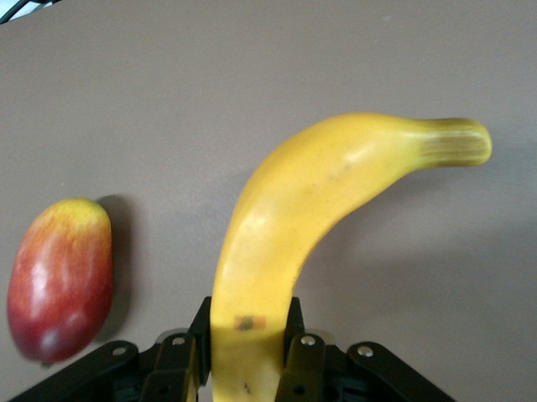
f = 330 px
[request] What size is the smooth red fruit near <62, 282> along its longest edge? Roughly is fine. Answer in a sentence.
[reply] Taking its longest dimension, the smooth red fruit near <62, 282> measures about 0.11 m.
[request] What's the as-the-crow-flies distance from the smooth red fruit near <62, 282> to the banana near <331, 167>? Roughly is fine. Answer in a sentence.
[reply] The banana near <331, 167> lies at a distance from the smooth red fruit near <62, 282> of about 0.19 m.
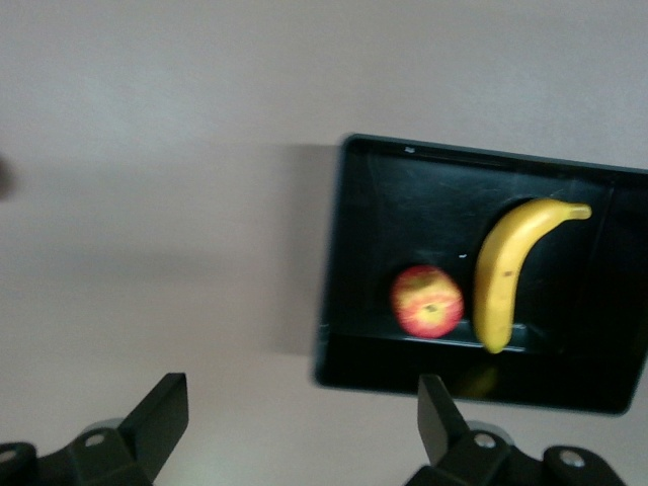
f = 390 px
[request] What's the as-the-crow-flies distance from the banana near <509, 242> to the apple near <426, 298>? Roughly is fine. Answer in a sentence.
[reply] The apple near <426, 298> lies at a distance from the banana near <509, 242> of about 0.11 m.
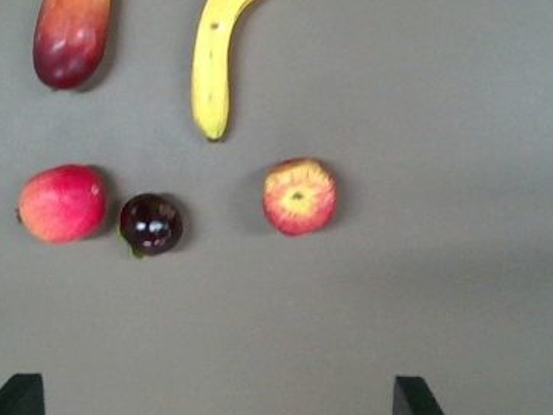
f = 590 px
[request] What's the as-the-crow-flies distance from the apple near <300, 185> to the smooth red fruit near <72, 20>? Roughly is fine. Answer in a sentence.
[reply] The smooth red fruit near <72, 20> lies at a distance from the apple near <300, 185> of about 0.26 m.
